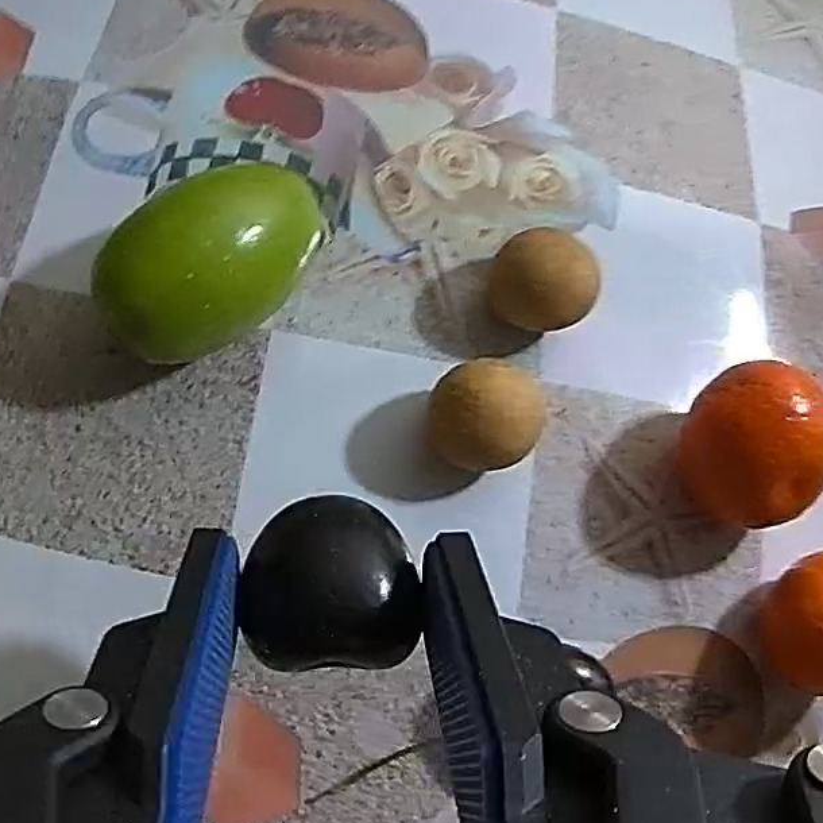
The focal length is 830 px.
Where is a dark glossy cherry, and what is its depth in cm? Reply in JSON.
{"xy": [332, 594], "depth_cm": 11.5}
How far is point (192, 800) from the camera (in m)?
0.074
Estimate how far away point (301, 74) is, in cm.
22.4
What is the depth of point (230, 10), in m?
0.230
